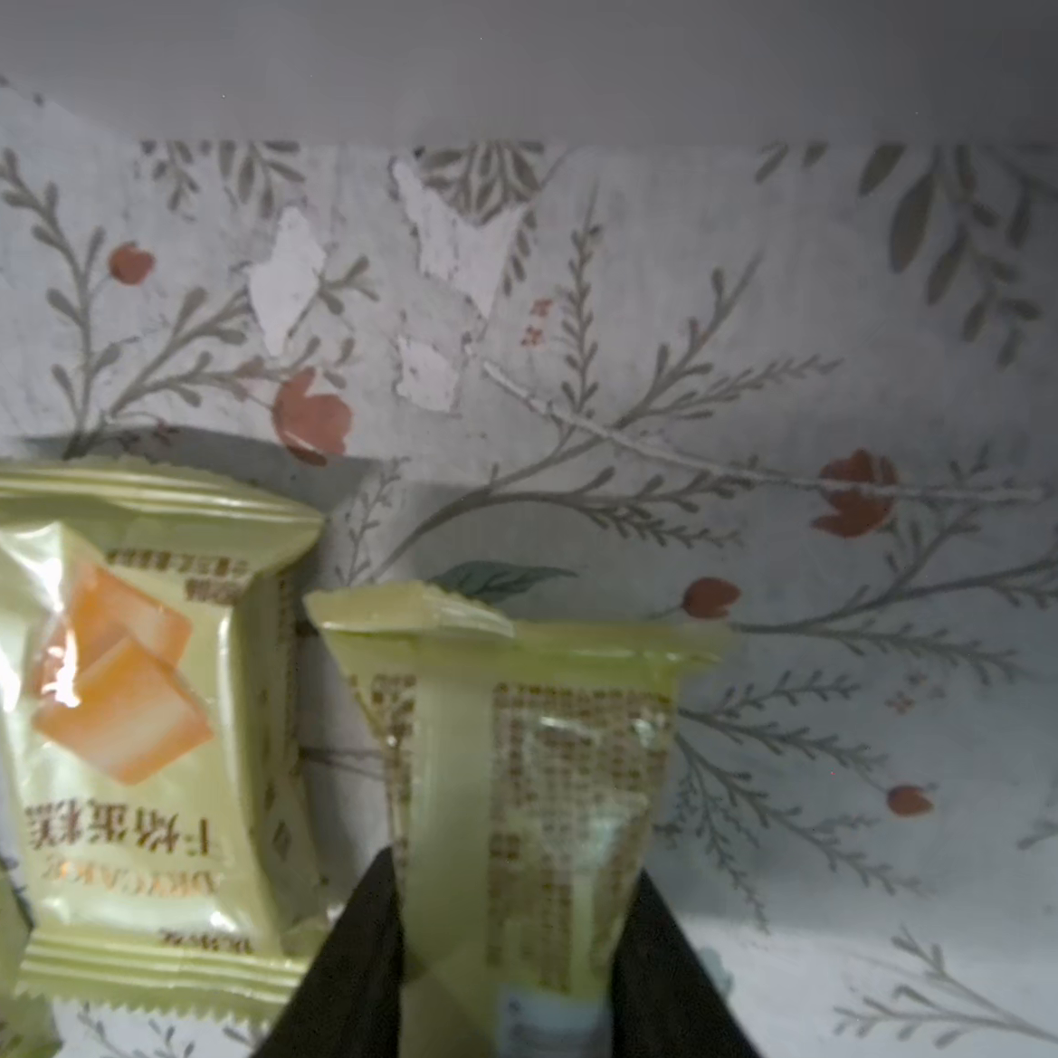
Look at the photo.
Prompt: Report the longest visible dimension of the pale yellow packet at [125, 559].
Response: About 8.5 cm.

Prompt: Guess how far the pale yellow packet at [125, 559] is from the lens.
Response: About 8.0 cm.

